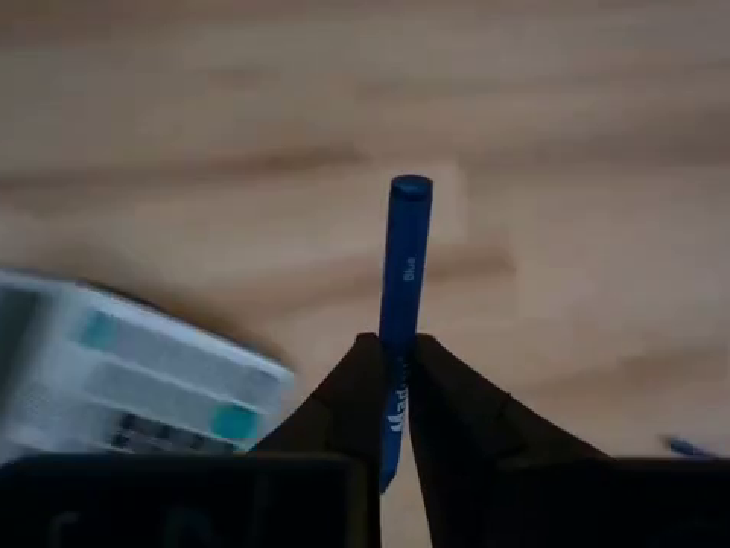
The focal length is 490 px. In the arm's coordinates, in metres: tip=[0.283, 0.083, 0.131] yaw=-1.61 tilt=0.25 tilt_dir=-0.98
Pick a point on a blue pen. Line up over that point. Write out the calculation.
Blue pen: at (399, 289)
Going straight down, the gripper lands at: (321, 259)
Gap right in the image ≈ -0.005 m (measured in the arm's xy plane; from this camera angle, the point appears right of the landing spot)
Gap up in the image ≈ 0.020 m (measured in the arm's xy plane; from this camera angle, the point appears below the landing spot)
Image right, in the arm's axes = (cos(yaw), sin(yaw)) = (cos(-1.61), sin(-1.61)) = (-0.039, -0.999)
Image up, in the arm's axes = (-sin(yaw), cos(yaw)) = (0.999, -0.039)
Move = gap right × image right + gap up × image up = -0.005 × (-0.039, -0.999) + 0.020 × (0.999, -0.039) = (0.020, 0.004) m
New position = tip + move = (0.283, 0.083) + (0.020, 0.004) = (0.303, 0.087) m
Distance to move = √(0.020² + 0.004²) = 0.02040 m
Lined up already (within 0.02 m)? 0.02040 ≥ 0.02, so no
